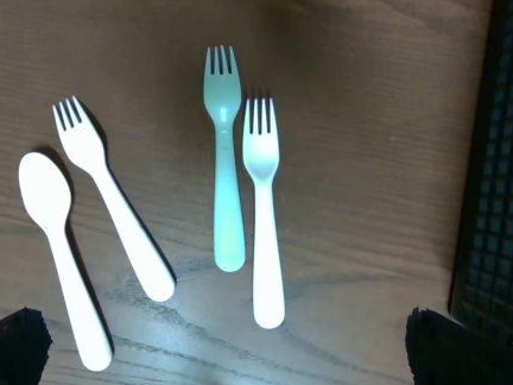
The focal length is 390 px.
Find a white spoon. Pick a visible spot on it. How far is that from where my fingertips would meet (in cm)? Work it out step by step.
Where the fingertips would meet: at (219, 331), depth ≈ 9.5 cm
White spoon: at (46, 194), depth ≈ 27.1 cm
Ahead = object depth − fingertip depth = 27.1 − 9.5 = 17.6 cm
Right of the fingertips ≈ -12.3 cm
Down from the fingertips ≈ -3.4 cm
Total distance = √(ahead² + right² + down²) = √(17.6² + (-12.3)² + (-3.4)²) = 21.7 cm
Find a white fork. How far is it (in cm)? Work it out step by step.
Pixel: (260, 128)
Opposite edges: (258, 106), (272, 327)
Apparent size = √((272 − 258)² + (327 − 106)²) = 221 px
Physical size ≈ 15.9 cm
Depth = focal length × physical size ÷ apparent size = 390 × 15.9 ÷ 221 = 28.1 cm
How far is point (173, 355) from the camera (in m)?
0.281
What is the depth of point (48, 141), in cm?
27.6
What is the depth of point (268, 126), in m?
0.274
